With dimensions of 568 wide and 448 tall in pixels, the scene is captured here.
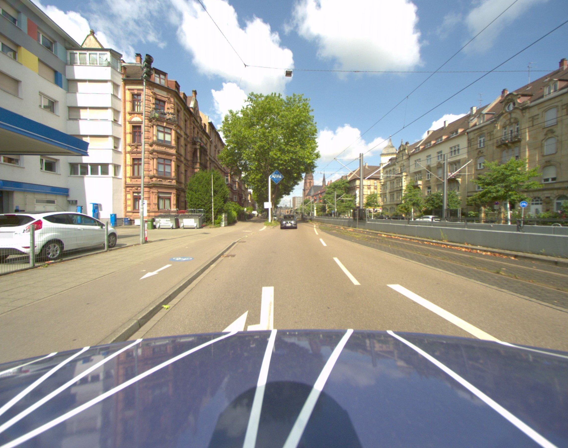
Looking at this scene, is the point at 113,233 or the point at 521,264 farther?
the point at 113,233

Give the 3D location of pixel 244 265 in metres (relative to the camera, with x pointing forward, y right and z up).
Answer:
(7.53, -1.36, -1.39)

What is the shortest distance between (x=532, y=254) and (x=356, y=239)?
23.6 ft

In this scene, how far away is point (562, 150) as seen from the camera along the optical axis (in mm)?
28244

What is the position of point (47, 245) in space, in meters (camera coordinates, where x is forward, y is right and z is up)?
(6.06, -6.69, -0.61)

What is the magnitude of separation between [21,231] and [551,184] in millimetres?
47076

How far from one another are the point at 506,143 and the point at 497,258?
38873 millimetres

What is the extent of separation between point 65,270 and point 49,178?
70.9ft

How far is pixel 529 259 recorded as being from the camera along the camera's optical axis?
24.0 ft

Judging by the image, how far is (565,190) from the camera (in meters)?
28.1

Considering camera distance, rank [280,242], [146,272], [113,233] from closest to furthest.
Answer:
[146,272]
[113,233]
[280,242]

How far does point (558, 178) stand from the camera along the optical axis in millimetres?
28711

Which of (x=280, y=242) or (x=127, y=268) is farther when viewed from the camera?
(x=280, y=242)

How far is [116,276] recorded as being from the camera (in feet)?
17.9

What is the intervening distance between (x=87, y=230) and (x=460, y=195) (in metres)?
48.5

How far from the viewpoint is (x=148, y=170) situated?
76.8 ft

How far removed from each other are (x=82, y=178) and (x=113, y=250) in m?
19.4

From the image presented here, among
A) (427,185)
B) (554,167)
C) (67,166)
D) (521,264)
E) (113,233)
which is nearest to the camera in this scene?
(521,264)

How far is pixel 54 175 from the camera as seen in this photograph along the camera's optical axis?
2006 cm

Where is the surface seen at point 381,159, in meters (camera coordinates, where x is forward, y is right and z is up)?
(69.84, 29.89, 19.80)

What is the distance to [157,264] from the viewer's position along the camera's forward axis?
692 centimetres

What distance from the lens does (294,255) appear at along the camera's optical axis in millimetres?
8948

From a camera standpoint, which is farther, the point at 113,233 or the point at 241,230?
the point at 241,230
